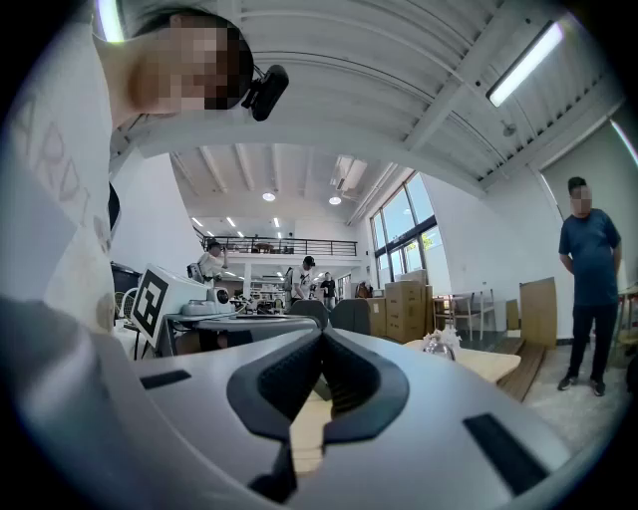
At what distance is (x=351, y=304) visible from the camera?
1.507 meters

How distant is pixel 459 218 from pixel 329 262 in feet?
16.740

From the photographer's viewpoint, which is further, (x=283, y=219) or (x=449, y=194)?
(x=283, y=219)

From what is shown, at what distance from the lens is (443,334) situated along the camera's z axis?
56.0 cm

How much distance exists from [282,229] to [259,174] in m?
2.780

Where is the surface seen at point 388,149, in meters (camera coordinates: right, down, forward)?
(0.771, -1.208, 1.451)

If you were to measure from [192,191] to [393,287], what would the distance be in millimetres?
9689

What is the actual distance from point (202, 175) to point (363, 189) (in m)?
7.340

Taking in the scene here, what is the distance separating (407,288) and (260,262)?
5.754 metres

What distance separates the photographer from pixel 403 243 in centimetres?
481.3

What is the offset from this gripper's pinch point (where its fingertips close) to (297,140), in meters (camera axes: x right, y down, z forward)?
(-0.252, -1.276, 1.280)

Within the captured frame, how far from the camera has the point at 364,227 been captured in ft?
22.414

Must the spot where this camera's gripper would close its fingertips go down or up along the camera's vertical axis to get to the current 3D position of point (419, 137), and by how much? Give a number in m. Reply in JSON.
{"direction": "up", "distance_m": 1.400}

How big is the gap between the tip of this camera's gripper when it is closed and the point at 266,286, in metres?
6.754

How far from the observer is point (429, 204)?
3.693 metres

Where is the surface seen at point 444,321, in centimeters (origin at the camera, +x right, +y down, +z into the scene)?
(255.0, 139.9, 246.5)

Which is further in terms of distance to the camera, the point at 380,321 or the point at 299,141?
the point at 380,321

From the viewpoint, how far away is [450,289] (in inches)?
116.00

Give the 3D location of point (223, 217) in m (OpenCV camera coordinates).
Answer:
(-4.779, -1.791, 6.496)

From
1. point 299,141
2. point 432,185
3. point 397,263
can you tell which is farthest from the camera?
point 397,263

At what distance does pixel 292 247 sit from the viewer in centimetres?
678.9

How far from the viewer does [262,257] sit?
6.441 meters

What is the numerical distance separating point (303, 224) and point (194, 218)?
19.250ft

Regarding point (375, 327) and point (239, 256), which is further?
point (239, 256)

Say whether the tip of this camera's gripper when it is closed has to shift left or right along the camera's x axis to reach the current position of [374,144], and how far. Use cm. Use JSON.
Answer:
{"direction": "right", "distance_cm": 59.4}

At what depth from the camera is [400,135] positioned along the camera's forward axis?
1.466 m

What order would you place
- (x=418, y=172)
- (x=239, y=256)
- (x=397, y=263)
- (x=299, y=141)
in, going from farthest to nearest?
(x=239, y=256) > (x=397, y=263) > (x=418, y=172) > (x=299, y=141)
